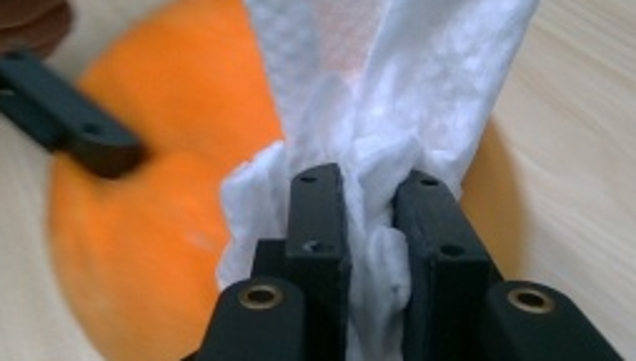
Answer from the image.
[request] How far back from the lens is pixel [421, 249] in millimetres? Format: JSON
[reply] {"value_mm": 78}
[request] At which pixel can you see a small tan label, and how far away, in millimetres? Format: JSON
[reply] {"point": null, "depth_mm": null}
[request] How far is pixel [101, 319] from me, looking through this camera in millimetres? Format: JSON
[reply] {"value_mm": 110}
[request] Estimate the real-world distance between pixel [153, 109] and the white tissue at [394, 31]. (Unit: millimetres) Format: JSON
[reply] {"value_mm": 57}
